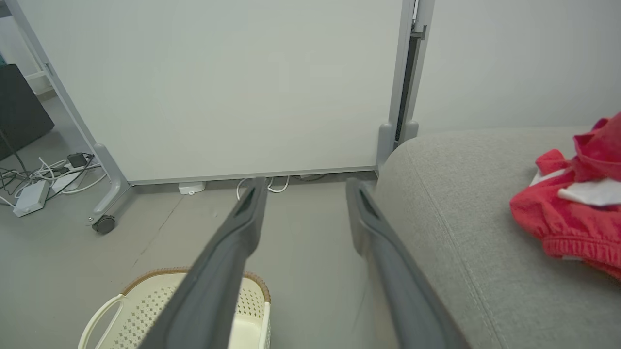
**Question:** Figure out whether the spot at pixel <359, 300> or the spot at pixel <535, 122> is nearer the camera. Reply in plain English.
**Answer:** The spot at pixel <359, 300> is closer to the camera.

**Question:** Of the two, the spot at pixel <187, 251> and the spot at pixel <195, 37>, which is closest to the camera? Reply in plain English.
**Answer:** The spot at pixel <195, 37>, by the look of it.

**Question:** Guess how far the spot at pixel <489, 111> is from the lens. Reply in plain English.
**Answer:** It's about 70.4 centimetres away.

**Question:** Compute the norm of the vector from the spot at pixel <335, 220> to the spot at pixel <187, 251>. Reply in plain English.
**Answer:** Around 45.0 centimetres.

